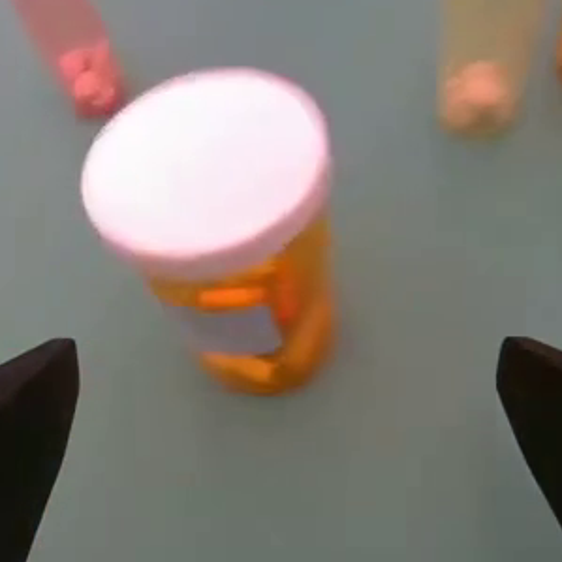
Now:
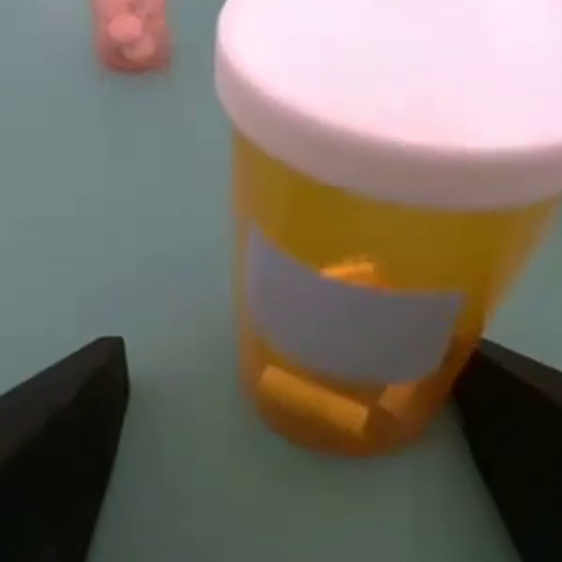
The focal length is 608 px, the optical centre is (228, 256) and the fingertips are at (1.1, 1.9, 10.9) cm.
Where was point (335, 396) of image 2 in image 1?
[249, 360]
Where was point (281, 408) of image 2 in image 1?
[219, 370]
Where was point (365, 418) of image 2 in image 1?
[269, 371]
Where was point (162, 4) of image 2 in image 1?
[109, 56]
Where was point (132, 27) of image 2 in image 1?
[92, 81]
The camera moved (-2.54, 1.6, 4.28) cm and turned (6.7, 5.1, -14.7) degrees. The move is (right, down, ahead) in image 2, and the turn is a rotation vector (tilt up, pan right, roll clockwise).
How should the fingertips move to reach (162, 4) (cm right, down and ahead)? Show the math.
Same point in image 1: (109, 56)
Lens distortion: small
Corrected for the turn = (109, 56) rotated by (-6.7, -5.1, 14.7) degrees = (103, 99)
Parallax in y = 99 - 4 = 95 px
Pixels from centre = 99 - 256 = -157 px
Depth = (focal length × move down - pixels from centre × move ahead) / parallax = (608 × 1.6 - (-157) × 4.28) / 95 = (972.8 - (-671.96)) / 95 = 1644.76 / 95 = 17.3 cm
Right of the camera = (x - centre x) × depth / focal length = (162 - 228) × 17.3 / 608 = -1.9 cm
Down from the camera = (y - centre y) × depth / focal length = (4 - 256) × 17.3 / 608 = -7.2 cm
From the fingertips = (right, down, depth) - fingertips = (-1.9, -7.2, 17.3) - (1.1, 1.9, 10.9) = (-3.0, -9.1, 6.4) cm
Would the fingertips close on that exact spot? no
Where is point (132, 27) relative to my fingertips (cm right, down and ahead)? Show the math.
Same point in image 1: (92, 81)
Lens distortion: small
Corrected for the turn = (92, 81) rotated by (-6.7, -5.1, 14.7) degrees = (79, 117)
Parallax in y = 117 - 27 = 90 px
Pixels from centre = 117 - 256 = -139 px
Depth = (focal length × move down - pixels from centre × move ahead) / parallax = (608 × 1.6 - (-139) × 4.28) / 90 = (972.8 - (-594.92)) / 90 = 1567.72 / 90 = 17.4 cm
Right of the camera = (x - centre x) × depth / focal length = (132 - 228) × 17.4 / 608 = -2.7 cm
Down from the camera = (y - centre y) × depth / focal length = (27 - 256) × 17.4 / 608 = -6.6 cm
From the fingertips = (right, down, depth) - fingertips = (-2.7, -6.6, 17.4) - (1.1, 1.9, 10.9) = (-3.8, -8.5, 6.5) cm
Would the fingertips close on that exact spot? no
